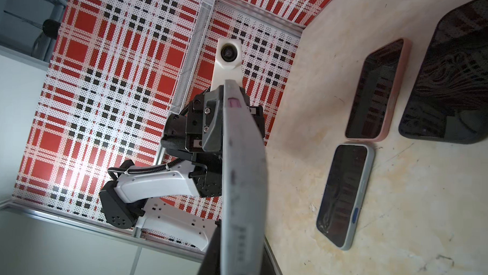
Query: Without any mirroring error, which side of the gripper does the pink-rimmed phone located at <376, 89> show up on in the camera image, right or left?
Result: right
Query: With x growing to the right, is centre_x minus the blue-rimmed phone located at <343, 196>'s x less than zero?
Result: yes
